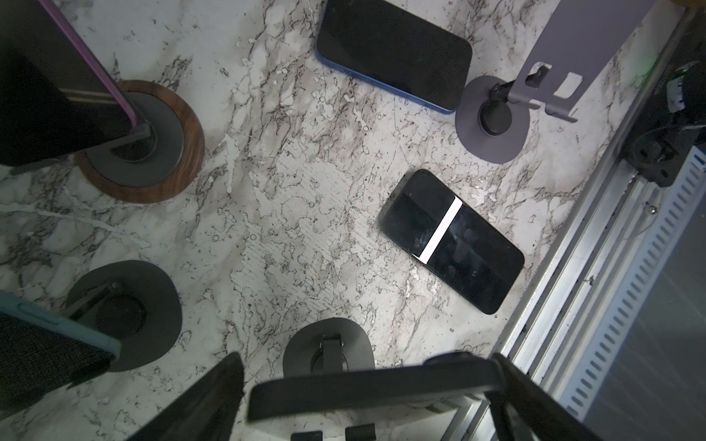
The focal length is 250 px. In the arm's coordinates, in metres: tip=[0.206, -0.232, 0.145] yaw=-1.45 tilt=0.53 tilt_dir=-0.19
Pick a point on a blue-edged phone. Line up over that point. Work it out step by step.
Blue-edged phone: pixel (376, 42)
Where the gripper would land: (335, 287)
Gap right in the picture ~ 0.038 m
Gap up in the picture ~ 0.213 m
Picture right, in the arm's axes = (cos(yaw), sin(yaw)) = (cos(-1.45), sin(-1.45)) = (0.121, -0.993)
Picture up, in the arm's axes = (-sin(yaw), cos(yaw)) = (0.993, 0.121)
Move = gap right * picture right + gap up * picture up = 0.038 * (0.121, -0.993) + 0.213 * (0.993, 0.121) = (0.216, -0.012) m
New position = tip + move = (0.206, -0.232) + (0.216, -0.012) = (0.422, -0.244) m
Length of the move = sqrt(0.216**2 + (-0.012)**2) = 0.216 m
Already lined up (within 0.02 m)? 0.216 >= 0.02, so no
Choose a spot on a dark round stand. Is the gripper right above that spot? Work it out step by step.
Dark round stand: pixel (136, 311)
Where the gripper would land: (335, 287)
Gap right in the picture ~ -0.159 m
Gap up in the picture ~ -0.010 m
Picture right, in the arm's axes = (cos(yaw), sin(yaw)) = (cos(-1.45), sin(-1.45)) = (0.121, -0.993)
Picture up, in the arm's axes = (-sin(yaw), cos(yaw)) = (0.993, 0.121)
Move = gap right * picture right + gap up * picture up = -0.159 * (0.121, -0.993) + (-0.010) * (0.993, 0.121) = (-0.029, 0.157) m
New position = tip + move = (0.206, -0.232) + (-0.029, 0.157) = (0.177, -0.075) m
Length of the move = sqrt((-0.029)**2 + 0.157**2) = 0.160 m
Lined up (within 0.02 m)? 0.160 >= 0.02, so no
